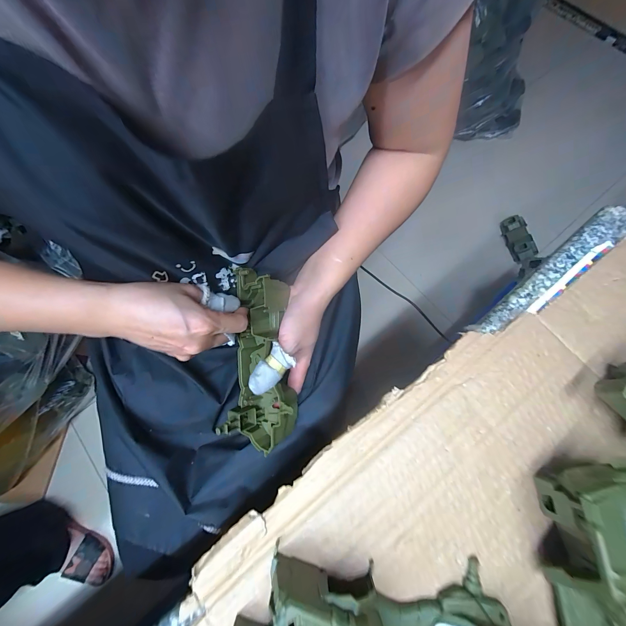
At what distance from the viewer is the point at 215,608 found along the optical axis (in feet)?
0.56

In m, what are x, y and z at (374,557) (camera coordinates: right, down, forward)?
(0.041, 0.161, 0.178)

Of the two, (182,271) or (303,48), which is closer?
(303,48)

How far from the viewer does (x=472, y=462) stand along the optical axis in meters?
0.20

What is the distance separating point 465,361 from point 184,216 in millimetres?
248

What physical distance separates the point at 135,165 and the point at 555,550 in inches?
14.29

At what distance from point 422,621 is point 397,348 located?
0.86 metres

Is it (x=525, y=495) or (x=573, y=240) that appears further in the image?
(x=573, y=240)

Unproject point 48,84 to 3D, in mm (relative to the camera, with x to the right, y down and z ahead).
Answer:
(-126, -108, 128)

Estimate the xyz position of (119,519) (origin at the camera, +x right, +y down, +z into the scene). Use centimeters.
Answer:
(-24.6, 26.3, 34.3)

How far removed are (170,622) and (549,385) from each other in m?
0.31

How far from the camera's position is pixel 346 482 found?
0.628 feet

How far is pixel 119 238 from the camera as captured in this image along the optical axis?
0.19 m

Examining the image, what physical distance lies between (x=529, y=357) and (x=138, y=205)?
314 mm

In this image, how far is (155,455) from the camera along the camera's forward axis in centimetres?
29.5

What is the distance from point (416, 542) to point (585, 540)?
96mm

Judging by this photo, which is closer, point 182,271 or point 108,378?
point 182,271

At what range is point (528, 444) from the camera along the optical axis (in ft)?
0.65

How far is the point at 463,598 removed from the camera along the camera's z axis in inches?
6.53

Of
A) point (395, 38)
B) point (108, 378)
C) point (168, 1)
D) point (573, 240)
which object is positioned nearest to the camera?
point (168, 1)

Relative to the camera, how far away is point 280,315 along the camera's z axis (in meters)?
0.29

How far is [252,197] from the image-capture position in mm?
188

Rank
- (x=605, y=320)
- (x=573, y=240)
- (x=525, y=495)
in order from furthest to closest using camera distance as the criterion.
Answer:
(x=573, y=240) > (x=605, y=320) > (x=525, y=495)
